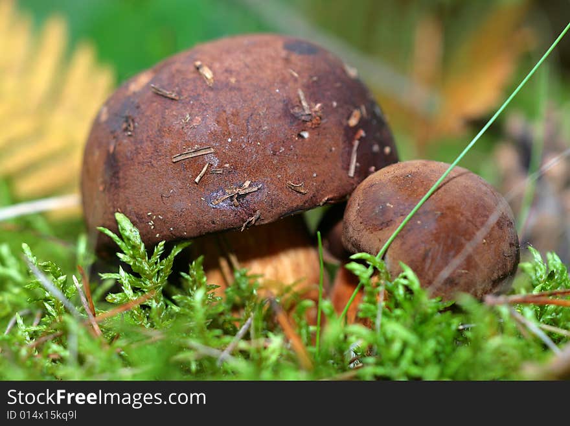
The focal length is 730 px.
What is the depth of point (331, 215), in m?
0.162
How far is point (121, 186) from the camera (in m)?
0.145
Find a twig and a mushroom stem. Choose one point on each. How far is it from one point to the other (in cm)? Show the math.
Twig: pixel (291, 334), depth ≈ 13.0 cm
Mushroom stem: pixel (265, 257), depth ≈ 16.1 cm
Gap across the image ≈ 1.3 cm
Depth gap = 16.1 − 13.0 = 3.1 cm
Total distance = √(gap across the image² + depth gap²) = √(1.3² + 3.1²) = 3.4 cm
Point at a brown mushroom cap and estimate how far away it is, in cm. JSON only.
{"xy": [237, 136], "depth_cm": 14.1}
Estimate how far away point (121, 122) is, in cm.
14.9
